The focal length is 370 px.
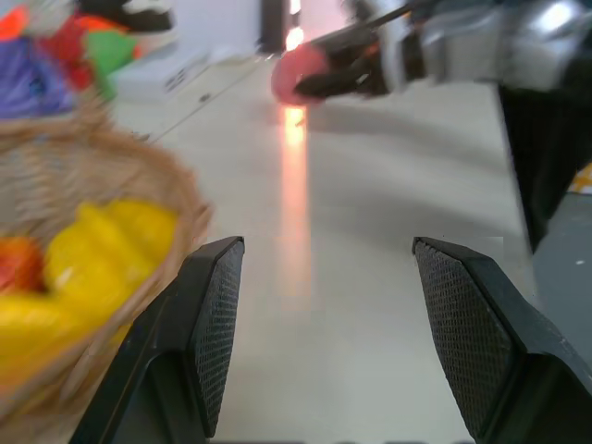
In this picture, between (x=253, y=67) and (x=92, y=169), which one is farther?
(x=253, y=67)

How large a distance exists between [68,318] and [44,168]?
0.353 feet

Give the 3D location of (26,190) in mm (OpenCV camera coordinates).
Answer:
(-177, -22, 238)

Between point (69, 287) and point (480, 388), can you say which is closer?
point (480, 388)

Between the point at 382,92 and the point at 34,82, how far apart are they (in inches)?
16.46

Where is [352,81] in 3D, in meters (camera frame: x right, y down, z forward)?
(0.058, -0.144, 0.373)

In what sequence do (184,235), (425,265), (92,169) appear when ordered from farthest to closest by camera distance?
(92,169)
(184,235)
(425,265)

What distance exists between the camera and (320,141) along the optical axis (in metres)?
0.420

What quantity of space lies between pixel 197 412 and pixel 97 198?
0.221 metres

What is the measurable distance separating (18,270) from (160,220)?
0.083 metres

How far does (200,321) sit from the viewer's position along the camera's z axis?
0.064m

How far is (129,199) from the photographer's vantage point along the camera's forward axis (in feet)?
0.775

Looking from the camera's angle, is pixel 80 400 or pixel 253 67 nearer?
pixel 80 400

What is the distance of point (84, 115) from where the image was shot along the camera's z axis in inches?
8.17

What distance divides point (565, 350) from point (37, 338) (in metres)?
0.206

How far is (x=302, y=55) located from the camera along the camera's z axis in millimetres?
401

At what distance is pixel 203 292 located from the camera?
0.069m

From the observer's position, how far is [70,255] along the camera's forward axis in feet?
0.658

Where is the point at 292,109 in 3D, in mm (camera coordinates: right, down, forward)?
(-4, -154, 496)

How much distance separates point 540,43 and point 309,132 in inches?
9.37

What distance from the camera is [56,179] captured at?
23.9 cm

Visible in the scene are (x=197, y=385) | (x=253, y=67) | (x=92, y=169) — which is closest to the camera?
(x=197, y=385)

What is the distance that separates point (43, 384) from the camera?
10.3 cm
